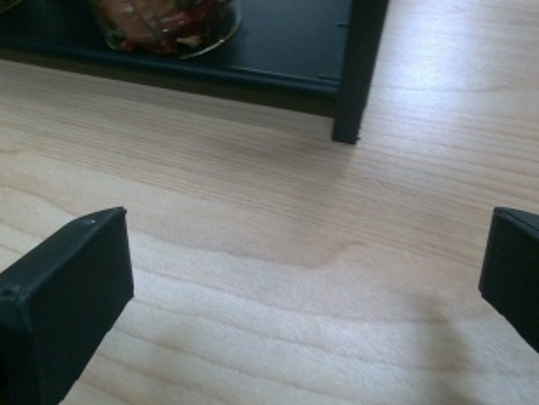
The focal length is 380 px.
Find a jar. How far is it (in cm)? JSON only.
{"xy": [167, 21], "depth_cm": 15.0}
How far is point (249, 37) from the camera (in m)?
0.17
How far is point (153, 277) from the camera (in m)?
0.12
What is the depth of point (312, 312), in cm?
11.0
